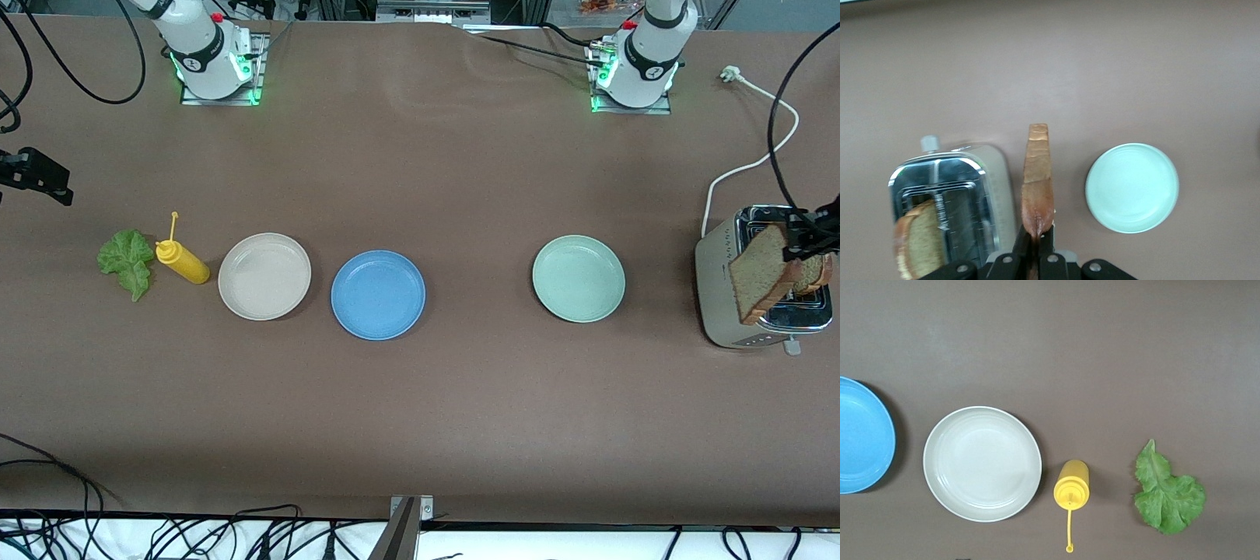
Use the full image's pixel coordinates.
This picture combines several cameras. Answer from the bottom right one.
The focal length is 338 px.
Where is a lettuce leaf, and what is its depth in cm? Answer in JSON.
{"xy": [1166, 494], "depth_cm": 58.3}
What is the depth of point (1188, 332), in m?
0.56
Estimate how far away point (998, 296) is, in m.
0.55
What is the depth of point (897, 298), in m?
0.54
